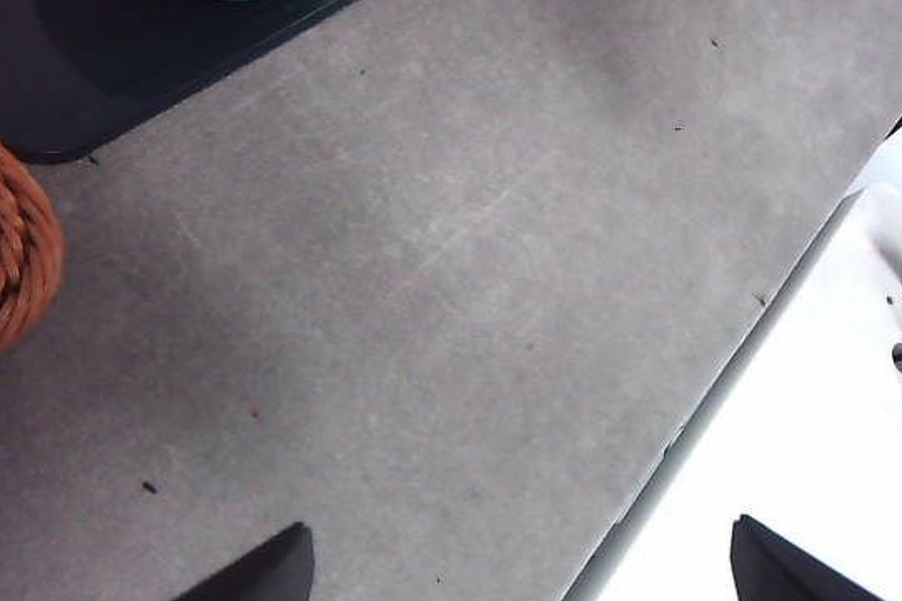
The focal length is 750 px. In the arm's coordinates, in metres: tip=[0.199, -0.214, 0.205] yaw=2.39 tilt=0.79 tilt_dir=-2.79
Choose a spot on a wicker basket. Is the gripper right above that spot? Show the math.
Wicker basket: pixel (22, 245)
Going straight down, the gripper lands at: (321, 587)
Gap right in the picture ≈ -0.101 m
Gap up in the picture ≈ 0.086 m
Picture right, in the arm's axes = (cos(yaw), sin(yaw)) = (cos(2.39), sin(2.39)) = (-0.731, 0.683)
Picture up, in the arm's axes = (-sin(yaw), cos(yaw)) = (-0.683, -0.731)
Move = gap right · picture right + gap up · picture up = -0.101 · (-0.731, 0.683) + 0.086 · (-0.683, -0.731) = (0.015, -0.132) m
New position = tip + move = (0.199, -0.214) + (0.015, -0.132) = (0.214, -0.346) m
Distance to move = √(0.015² + (-0.132)²) = 0.133 m
Lined up (within 0.02 m)? 0.133 ≥ 0.02, so no
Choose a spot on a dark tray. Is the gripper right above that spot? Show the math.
Dark tray: pixel (92, 45)
Going straight down, the gripper lands at: (321, 587)
Gap right in the picture ≈ -0.105 m
Gap up in the picture ≈ 0.195 m
Picture right, in the arm's axes = (cos(yaw), sin(yaw)) = (cos(2.39), sin(2.39)) = (-0.731, 0.683)
Picture up, in the arm's axes = (-sin(yaw), cos(yaw)) = (-0.683, -0.731)
Move = gap right · picture right + gap up · picture up = -0.105 · (-0.731, 0.683) + 0.195 · (-0.683, -0.731) = (-0.056, -0.214) m
New position = tip + move = (0.199, -0.214) + (-0.056, -0.214) = (0.143, -0.428) m
Distance to move = √((-0.056)² + (-0.214)²) = 0.221 m
Lined up (within 0.02 m)? 0.221 ≥ 0.02, so no
